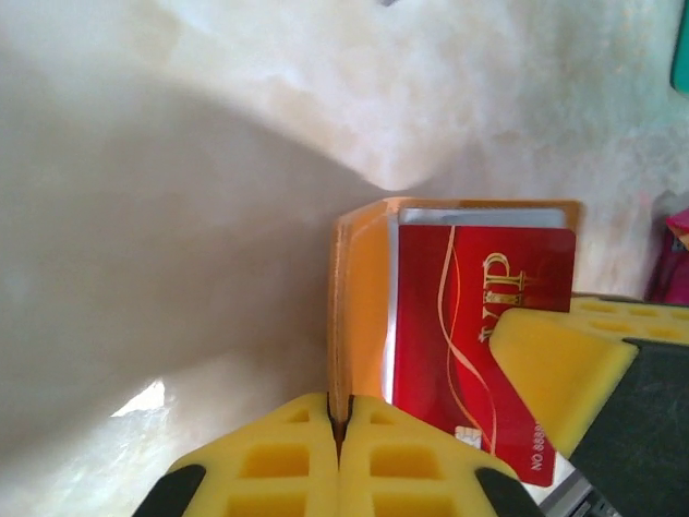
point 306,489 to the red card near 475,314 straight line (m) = 0.09
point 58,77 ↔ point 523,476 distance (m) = 0.16
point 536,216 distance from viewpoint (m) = 0.15
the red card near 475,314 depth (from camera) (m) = 0.14
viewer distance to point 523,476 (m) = 0.14
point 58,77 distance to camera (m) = 0.08
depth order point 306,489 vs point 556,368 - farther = point 556,368
